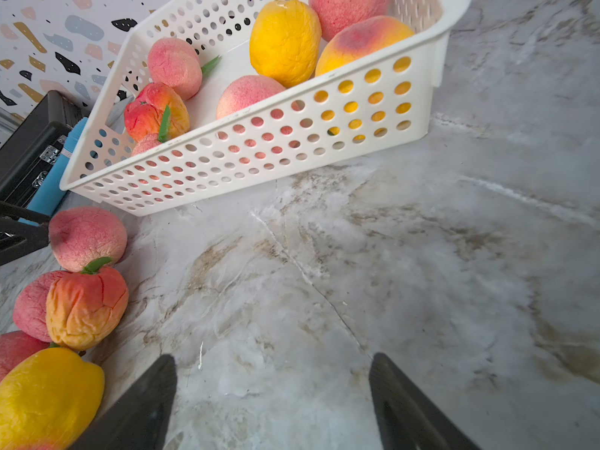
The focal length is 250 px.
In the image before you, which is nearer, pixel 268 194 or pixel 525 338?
pixel 525 338

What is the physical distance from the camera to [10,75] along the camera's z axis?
0.455 metres

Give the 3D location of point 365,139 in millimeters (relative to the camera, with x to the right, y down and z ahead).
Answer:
(46, -57, 188)

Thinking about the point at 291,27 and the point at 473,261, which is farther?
the point at 291,27

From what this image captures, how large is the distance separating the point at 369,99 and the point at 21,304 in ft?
1.090

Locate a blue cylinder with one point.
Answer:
[56,174]

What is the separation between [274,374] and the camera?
0.552 feet

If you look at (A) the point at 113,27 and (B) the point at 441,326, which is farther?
(A) the point at 113,27

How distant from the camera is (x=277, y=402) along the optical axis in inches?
6.34

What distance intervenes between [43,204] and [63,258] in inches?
9.50

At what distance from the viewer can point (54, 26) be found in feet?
1.257

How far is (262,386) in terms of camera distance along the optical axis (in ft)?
0.550

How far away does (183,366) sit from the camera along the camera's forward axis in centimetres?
19.4

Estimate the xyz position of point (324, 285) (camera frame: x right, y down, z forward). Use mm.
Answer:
(16, 39, 179)

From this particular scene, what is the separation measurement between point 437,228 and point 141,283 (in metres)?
0.269

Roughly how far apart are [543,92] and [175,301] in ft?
1.010

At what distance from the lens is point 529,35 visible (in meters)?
0.196

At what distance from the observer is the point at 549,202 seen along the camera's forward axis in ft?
0.504
